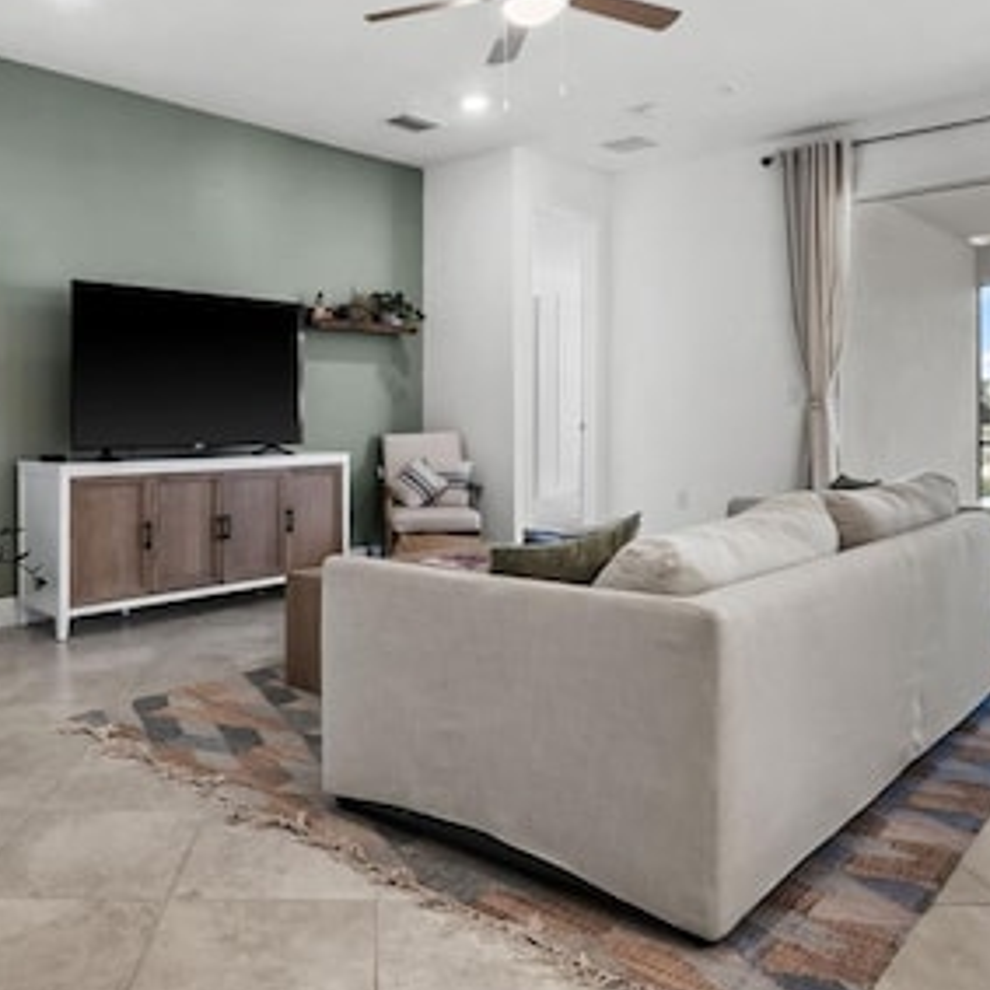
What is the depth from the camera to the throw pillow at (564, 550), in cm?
223.6
